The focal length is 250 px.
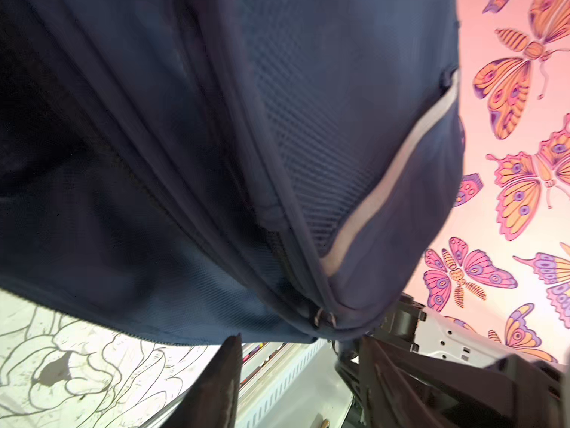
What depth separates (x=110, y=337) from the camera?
15.6 centimetres

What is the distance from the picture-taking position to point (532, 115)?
52.9 cm

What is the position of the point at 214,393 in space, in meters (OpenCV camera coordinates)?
(-0.020, 0.048, 0.075)

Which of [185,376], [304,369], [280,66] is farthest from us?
[304,369]

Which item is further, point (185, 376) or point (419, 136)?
point (185, 376)

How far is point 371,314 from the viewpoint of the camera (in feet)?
0.37

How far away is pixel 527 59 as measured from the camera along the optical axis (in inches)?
20.64

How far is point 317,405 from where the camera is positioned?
0.53m

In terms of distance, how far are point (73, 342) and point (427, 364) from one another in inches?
7.38

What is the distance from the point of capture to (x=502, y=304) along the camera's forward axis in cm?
59.7

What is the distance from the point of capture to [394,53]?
11.7cm

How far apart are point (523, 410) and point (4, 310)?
0.23m

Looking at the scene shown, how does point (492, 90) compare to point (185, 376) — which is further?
point (492, 90)

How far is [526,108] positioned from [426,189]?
63.2cm

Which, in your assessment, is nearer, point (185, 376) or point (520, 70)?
point (185, 376)

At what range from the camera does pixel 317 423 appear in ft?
1.84

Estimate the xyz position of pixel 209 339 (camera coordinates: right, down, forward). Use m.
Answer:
(-0.040, 0.062, 0.138)

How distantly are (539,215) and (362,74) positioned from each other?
0.71 meters

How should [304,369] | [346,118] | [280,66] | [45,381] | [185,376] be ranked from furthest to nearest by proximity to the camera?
[304,369] > [185,376] > [45,381] > [346,118] > [280,66]

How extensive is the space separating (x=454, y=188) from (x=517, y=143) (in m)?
0.57

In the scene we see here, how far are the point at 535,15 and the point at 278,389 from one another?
858 mm

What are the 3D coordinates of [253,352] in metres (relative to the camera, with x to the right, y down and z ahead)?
(-0.035, 0.145, 0.290)

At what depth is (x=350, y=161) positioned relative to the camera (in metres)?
0.09
